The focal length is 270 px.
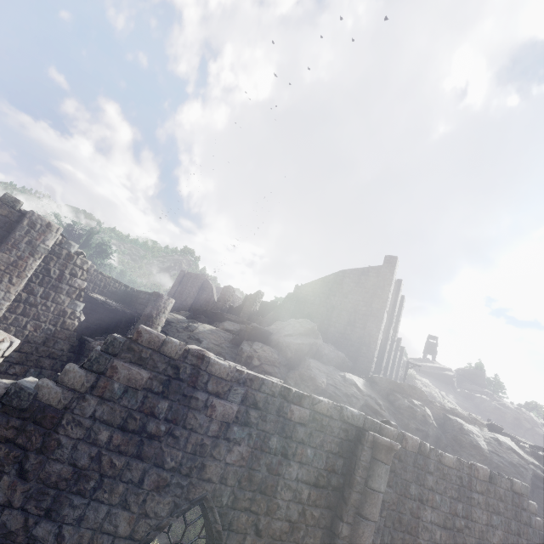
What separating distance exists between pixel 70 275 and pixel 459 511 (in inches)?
704

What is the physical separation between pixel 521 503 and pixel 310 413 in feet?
31.7

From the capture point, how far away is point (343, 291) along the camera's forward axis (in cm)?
2925

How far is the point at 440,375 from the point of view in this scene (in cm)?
7088

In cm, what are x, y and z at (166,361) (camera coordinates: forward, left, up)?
(614, 239, -202)

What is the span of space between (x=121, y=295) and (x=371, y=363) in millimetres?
22982

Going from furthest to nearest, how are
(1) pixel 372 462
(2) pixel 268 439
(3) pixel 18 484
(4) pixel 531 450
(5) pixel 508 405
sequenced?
(5) pixel 508 405
(4) pixel 531 450
(1) pixel 372 462
(2) pixel 268 439
(3) pixel 18 484

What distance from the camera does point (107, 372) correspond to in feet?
18.6

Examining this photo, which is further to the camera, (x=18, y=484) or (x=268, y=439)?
(x=268, y=439)

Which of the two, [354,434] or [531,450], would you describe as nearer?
[354,434]

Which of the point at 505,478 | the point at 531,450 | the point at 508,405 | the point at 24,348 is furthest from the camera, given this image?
the point at 508,405

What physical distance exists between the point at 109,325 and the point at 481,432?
2968cm

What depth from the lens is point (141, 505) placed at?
5492mm

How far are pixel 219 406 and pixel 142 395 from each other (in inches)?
67.4

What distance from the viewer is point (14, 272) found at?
1120 centimetres

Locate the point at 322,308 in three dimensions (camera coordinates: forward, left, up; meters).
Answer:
(29.42, -5.47, -4.00)

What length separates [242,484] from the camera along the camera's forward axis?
20.6 ft

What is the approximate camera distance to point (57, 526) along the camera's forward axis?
497 cm

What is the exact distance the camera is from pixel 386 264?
28188mm

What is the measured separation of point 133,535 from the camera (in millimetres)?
5359

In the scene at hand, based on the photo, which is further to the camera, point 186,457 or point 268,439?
point 268,439

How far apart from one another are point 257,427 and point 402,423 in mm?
15757

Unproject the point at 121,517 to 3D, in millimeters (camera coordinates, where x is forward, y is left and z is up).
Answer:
(5340, 2962, -4814)
